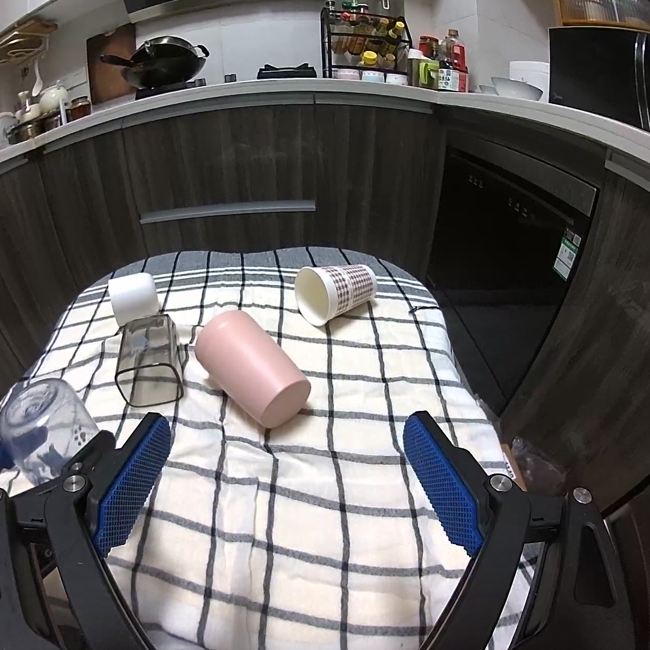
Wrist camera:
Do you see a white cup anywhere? yes
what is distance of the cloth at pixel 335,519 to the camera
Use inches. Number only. 8.8
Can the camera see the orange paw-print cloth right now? no
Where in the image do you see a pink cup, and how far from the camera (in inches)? 253,368, 11.1 inches
